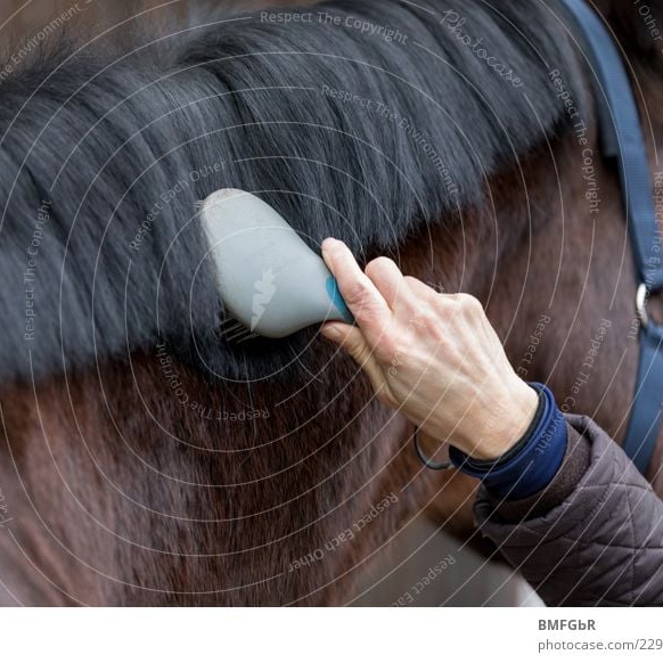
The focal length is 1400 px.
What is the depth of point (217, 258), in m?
0.919
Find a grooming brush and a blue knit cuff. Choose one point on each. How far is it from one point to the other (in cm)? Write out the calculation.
Grooming brush: pixel (265, 270), depth ≈ 91.3 cm
Blue knit cuff: pixel (526, 458), depth ≈ 95.0 cm
Difference across the image ≈ 21.8 cm
Depth difference = 95.0 - 91.3 = 3.7 cm
Total distance = sqrt(difference across the image^2 + depth difference^2) = sqrt(21.8^2 + 3.7^2) = 22.1 cm
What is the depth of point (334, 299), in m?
0.920
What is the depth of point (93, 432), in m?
0.909
